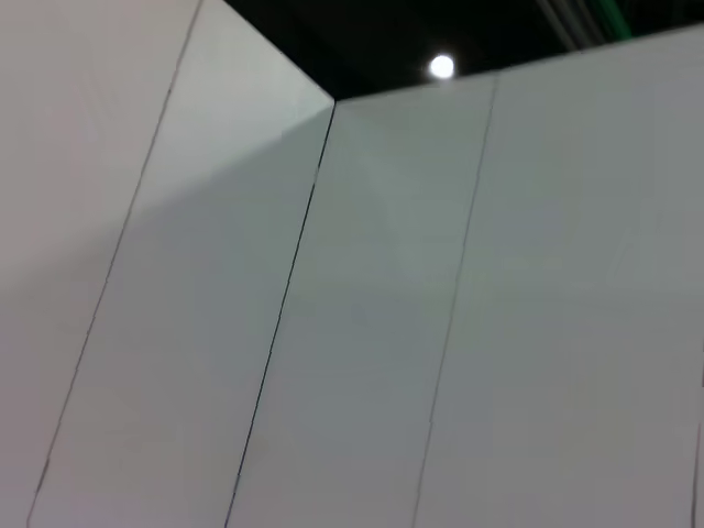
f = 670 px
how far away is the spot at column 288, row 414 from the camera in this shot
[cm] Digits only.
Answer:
125.1
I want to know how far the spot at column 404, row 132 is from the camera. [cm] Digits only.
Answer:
131.7
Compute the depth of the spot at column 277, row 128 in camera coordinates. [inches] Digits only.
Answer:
52.4
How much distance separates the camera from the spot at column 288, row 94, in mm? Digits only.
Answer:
1349
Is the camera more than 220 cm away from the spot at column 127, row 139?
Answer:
No
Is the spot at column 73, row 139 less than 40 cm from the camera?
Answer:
No
